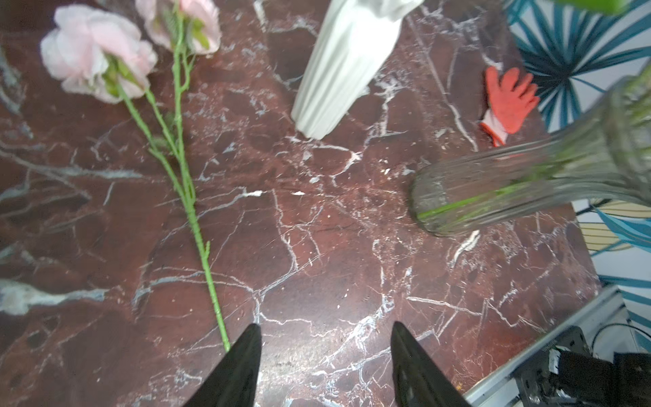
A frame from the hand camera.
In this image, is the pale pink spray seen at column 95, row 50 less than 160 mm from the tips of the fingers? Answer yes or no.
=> no
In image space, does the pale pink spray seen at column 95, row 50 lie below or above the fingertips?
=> above
